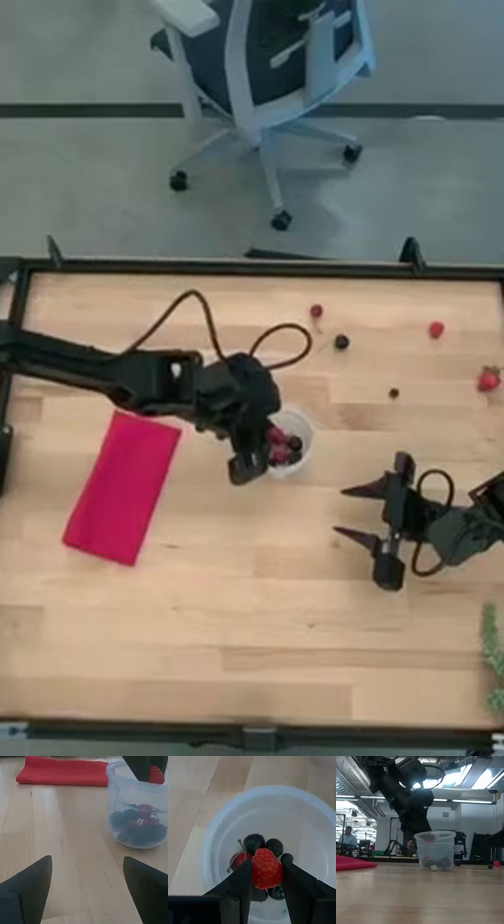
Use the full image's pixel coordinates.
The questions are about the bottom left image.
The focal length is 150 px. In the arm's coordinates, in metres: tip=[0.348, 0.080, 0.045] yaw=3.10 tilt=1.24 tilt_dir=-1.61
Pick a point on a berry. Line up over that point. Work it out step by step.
Berry: pixel (156, 774)
Going straight down, the gripper lands at: (88, 907)
Error right in the image ~ 0.092 m
Error up in the image ~ 0.128 m
Image right, in the arm's axes = (cos(yaw), sin(yaw)) = (cos(3.10), sin(3.10)) = (-0.999, 0.042)
Image up, in the arm's axes = (-sin(yaw), cos(yaw)) = (-0.042, -0.999)
Move = error right * image right + error up * image up = 0.092 * (-0.999, 0.042) + 0.128 * (-0.042, -0.999) = (-0.097, -0.124) m
New position = tip + move = (0.348, 0.080) + (-0.097, -0.124) = (0.251, -0.044) m
Distance to move = sqrt((-0.097)**2 + (-0.124)**2) = 0.157 m
Already lined up (within 0.02 m)? 0.157 >= 0.02, so no
